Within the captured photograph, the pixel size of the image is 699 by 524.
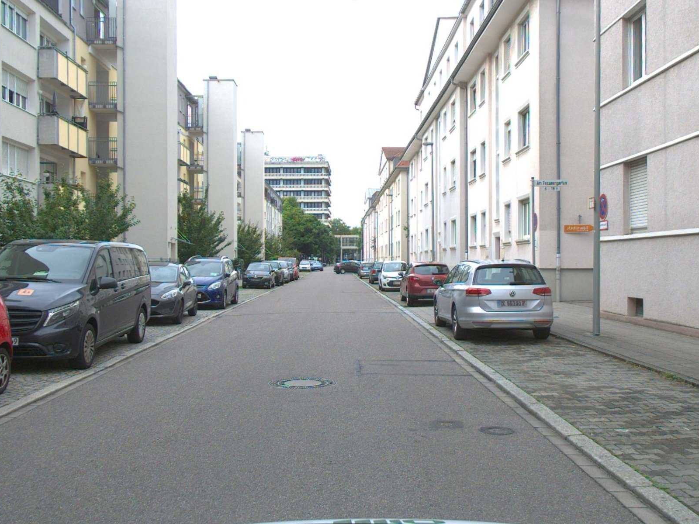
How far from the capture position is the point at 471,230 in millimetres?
35150

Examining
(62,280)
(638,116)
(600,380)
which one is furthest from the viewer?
(638,116)

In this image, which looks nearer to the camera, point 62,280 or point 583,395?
point 583,395

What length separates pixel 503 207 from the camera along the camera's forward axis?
27980 mm

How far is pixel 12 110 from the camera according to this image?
27.9 m

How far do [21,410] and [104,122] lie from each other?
3503 cm

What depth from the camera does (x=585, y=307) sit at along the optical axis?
20.1 metres

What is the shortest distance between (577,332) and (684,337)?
79.7 inches

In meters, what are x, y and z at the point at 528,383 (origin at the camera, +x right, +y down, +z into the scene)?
(2.16, 1.40, 8.52)

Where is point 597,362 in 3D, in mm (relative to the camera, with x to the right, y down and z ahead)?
(3593, 1381, 10202)

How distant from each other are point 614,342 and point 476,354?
2.59 m

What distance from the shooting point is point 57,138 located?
3035cm

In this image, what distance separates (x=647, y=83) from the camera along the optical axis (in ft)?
46.8

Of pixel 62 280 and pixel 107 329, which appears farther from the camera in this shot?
pixel 107 329

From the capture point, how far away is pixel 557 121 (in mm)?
22922

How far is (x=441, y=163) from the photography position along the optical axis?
42.1m

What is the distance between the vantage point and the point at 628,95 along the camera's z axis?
50.0 ft

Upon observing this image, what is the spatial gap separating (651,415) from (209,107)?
57.5 metres

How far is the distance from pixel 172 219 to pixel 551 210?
858 inches

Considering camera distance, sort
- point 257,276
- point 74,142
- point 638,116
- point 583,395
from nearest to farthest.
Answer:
point 583,395 → point 638,116 → point 74,142 → point 257,276

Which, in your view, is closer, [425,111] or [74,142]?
[74,142]

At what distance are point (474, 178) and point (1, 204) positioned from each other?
20315mm

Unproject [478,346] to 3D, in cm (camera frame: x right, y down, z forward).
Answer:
(221, 139, 1209)
